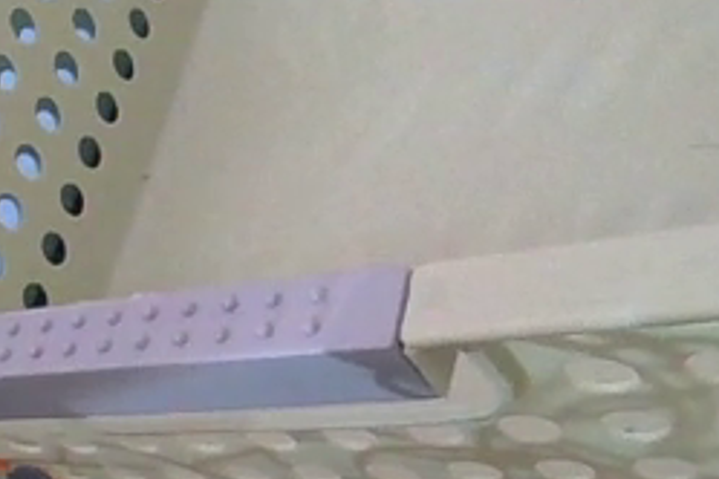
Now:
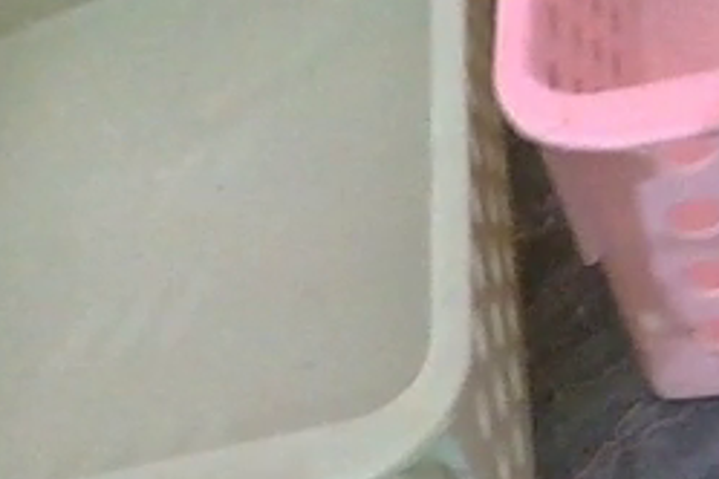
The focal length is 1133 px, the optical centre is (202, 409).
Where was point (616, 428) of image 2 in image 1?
out of view
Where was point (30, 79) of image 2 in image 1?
out of view
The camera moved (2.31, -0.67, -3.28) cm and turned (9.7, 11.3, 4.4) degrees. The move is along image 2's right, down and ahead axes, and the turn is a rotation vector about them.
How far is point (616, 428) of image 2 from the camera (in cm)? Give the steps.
Match in image 1: out of view, so can't triangulate
Depth ~ 21.8 cm
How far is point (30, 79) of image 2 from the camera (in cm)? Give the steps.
Match in image 1: out of view, so can't triangulate
Depth ~ 39.5 cm
